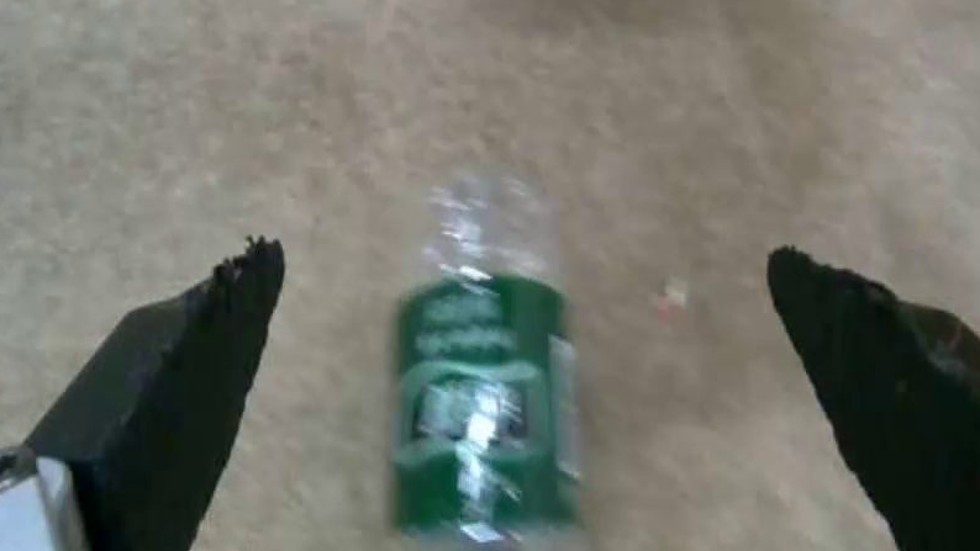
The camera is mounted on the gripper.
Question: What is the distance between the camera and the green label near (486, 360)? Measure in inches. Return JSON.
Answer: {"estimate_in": 7.4}

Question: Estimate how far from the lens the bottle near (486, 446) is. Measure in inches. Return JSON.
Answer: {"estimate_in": 7.1}

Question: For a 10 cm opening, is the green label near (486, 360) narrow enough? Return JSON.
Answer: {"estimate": true}

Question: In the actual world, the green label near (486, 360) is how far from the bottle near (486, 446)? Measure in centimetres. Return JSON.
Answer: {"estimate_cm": 2.0}

